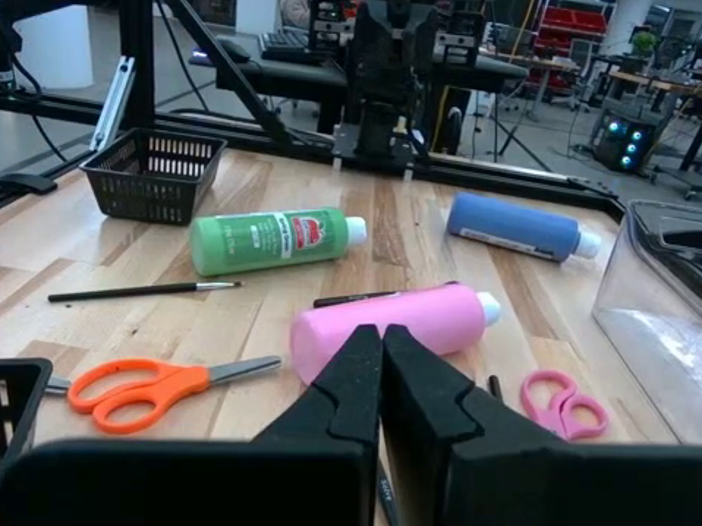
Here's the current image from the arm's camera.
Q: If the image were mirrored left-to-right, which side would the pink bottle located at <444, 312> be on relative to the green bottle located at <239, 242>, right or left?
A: left
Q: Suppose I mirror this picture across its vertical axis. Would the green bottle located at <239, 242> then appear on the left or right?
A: right
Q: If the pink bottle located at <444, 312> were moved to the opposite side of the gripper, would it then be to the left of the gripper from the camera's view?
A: yes
